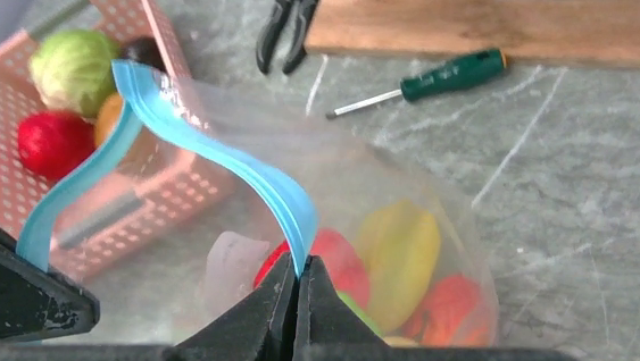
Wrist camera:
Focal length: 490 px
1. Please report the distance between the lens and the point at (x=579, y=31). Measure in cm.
40.4
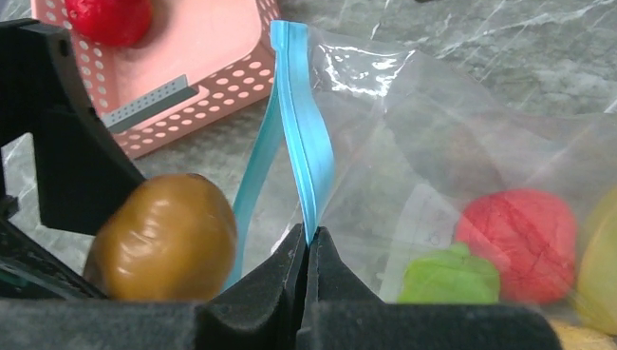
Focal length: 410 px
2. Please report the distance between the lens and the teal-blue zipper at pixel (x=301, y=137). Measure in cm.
14.4
